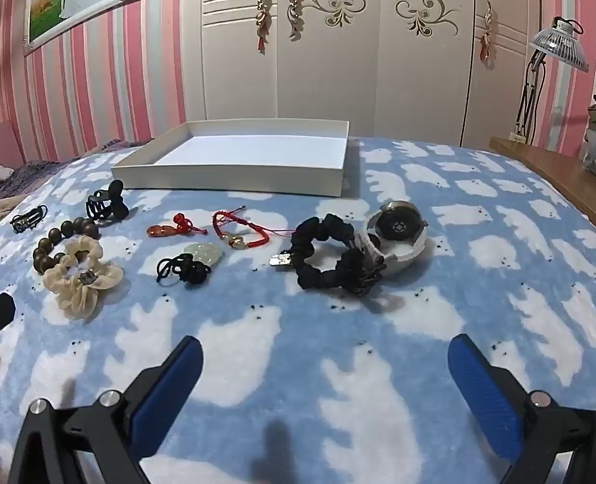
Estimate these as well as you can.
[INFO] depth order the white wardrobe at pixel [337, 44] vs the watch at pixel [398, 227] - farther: white wardrobe
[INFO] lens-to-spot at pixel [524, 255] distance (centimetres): 23.8
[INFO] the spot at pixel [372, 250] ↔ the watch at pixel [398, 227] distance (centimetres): 7.0
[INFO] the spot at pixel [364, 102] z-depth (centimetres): 111.9
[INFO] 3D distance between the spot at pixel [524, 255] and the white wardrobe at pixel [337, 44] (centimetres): 110.0
